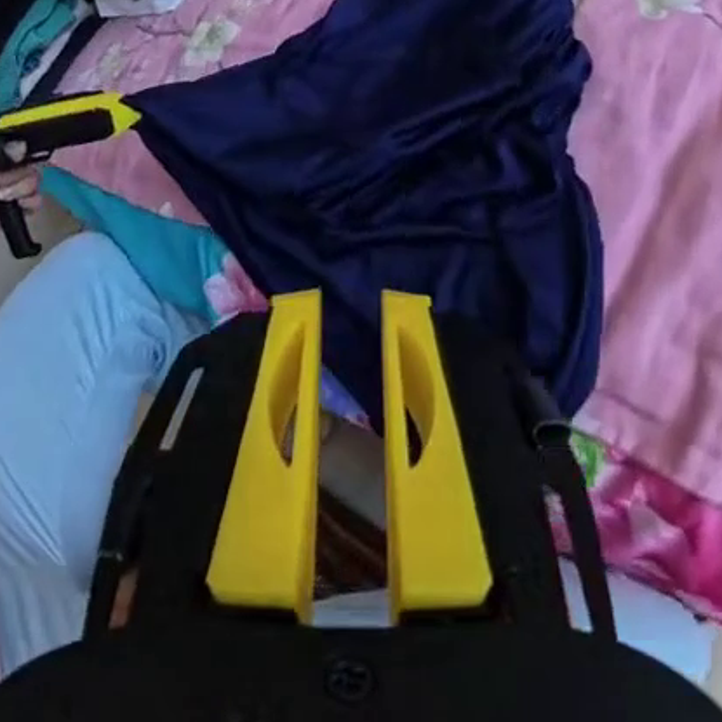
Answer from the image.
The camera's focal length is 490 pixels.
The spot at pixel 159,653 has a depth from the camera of 50 mm.
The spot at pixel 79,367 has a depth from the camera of 443 mm.
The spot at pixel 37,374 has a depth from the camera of 411 mm.
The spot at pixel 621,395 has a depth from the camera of 237 mm.
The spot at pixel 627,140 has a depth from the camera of 253 mm.
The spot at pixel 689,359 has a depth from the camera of 217 mm.
